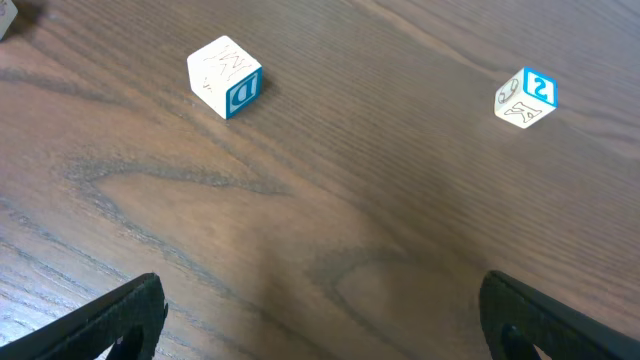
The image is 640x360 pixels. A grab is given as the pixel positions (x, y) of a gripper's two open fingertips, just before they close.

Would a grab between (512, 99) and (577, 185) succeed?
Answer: No

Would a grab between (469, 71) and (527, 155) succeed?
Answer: No

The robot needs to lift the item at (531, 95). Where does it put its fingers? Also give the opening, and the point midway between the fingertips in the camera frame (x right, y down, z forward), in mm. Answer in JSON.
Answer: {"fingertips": [[478, 81], [555, 128]], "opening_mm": 74, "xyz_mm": [163, -60, 263]}

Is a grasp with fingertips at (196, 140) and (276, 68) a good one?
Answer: Yes

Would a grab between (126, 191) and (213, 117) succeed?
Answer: No

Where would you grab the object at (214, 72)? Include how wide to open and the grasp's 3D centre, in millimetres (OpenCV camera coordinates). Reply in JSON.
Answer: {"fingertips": [[170, 83], [276, 90]], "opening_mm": 63, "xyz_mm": [-57, -57, 201]}

